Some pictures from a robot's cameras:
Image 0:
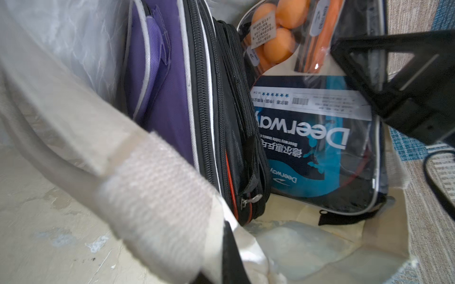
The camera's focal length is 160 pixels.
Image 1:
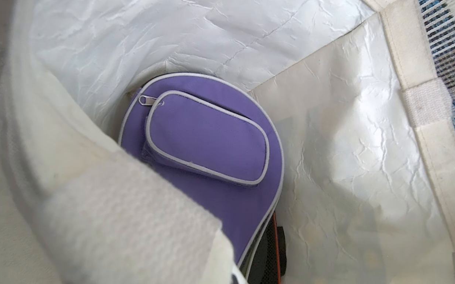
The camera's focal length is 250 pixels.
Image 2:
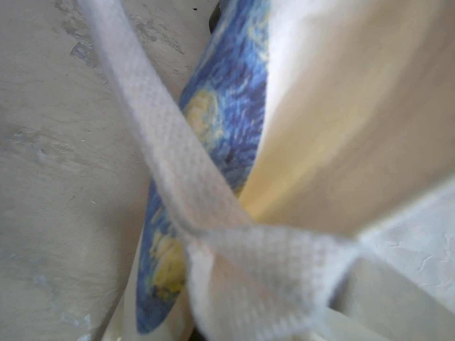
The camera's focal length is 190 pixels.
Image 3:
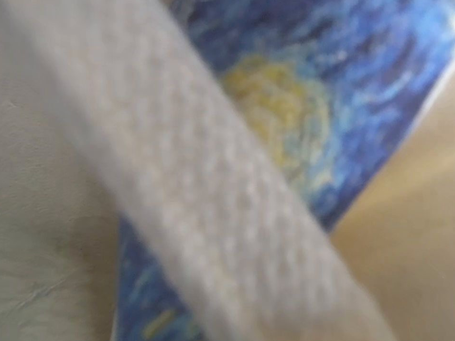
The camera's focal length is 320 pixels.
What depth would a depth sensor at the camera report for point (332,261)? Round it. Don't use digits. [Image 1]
Thirty centimetres.
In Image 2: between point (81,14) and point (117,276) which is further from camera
Point (81,14).
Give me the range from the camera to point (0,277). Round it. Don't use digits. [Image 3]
Thirteen centimetres.
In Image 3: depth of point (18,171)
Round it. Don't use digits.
Fourteen centimetres.
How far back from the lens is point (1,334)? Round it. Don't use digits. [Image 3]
Thirteen centimetres.
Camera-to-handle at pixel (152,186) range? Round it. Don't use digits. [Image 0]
Six centimetres.
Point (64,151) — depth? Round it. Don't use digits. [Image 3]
Fourteen centimetres.
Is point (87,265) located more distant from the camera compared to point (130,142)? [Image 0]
Yes.
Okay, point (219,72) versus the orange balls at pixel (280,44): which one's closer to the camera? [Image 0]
Point (219,72).
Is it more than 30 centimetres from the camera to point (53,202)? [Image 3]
No.
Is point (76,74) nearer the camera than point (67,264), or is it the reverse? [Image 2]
Point (67,264).
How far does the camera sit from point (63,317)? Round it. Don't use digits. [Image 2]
Thirteen centimetres.
